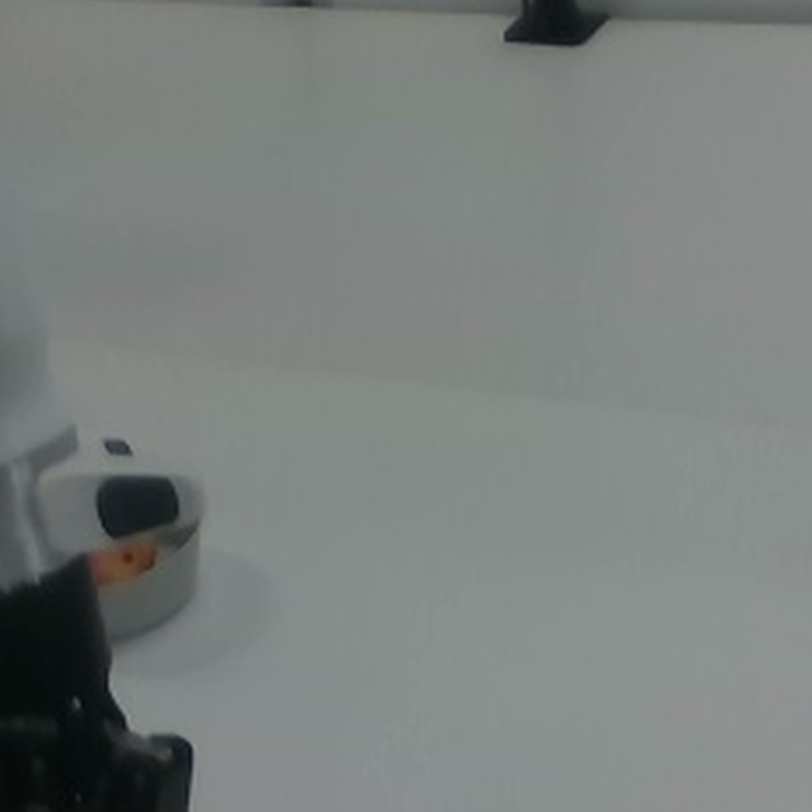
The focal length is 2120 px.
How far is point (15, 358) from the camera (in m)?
0.80
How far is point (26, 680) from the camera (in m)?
0.82
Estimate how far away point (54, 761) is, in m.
0.85
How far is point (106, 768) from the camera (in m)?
0.86
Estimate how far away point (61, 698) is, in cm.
83.0
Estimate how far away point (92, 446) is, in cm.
83.2
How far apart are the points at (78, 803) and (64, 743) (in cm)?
2.6
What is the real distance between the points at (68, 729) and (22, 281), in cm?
17.9
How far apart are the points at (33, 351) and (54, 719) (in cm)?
14.8
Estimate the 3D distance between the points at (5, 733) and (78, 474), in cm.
12.3
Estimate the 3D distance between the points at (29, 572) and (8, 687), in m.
0.05
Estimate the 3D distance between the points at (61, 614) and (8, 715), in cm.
4.5
